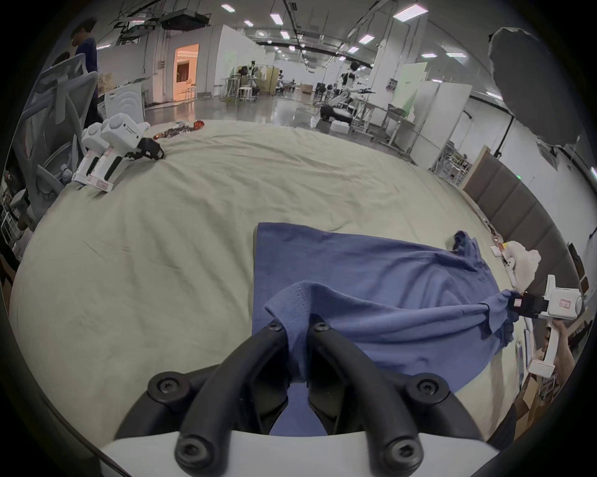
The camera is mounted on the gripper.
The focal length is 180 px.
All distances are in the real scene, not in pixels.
Between the point at x=206, y=288 and the point at x=377, y=381, the distance is 7.6 in.
In the comparison between the point at x=234, y=100 and the point at x=206, y=288, the closer to the camera is the point at x=206, y=288.
From the lens, the point at x=319, y=115 is about 137.6 in away.
